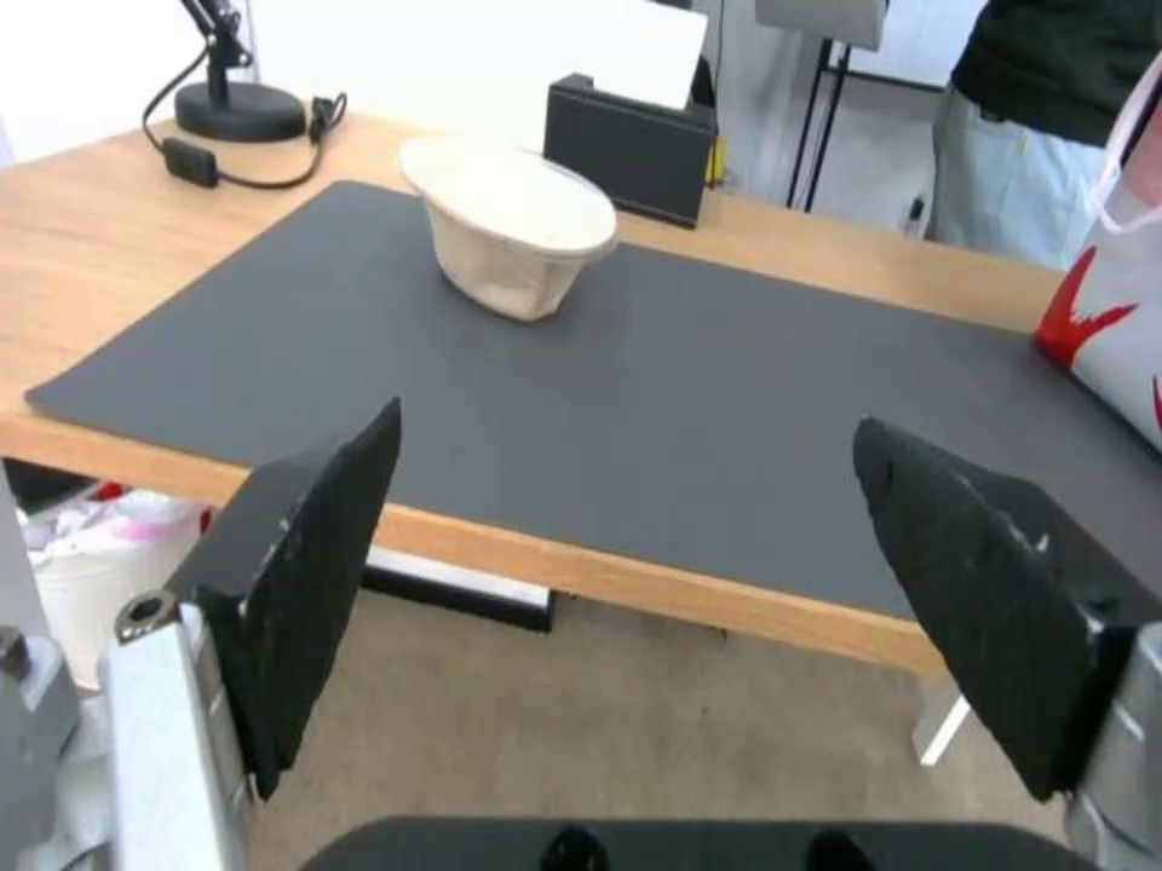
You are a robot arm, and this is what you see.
> Teleop here, how wide is the beige shallow bowl at pixel (522, 246) so I can set the jaws? Measure in cm.
around 15 centimetres
> closer to camera: the beige shallow bowl at pixel (522, 246) or the bag at pixel (1099, 328)?
the beige shallow bowl
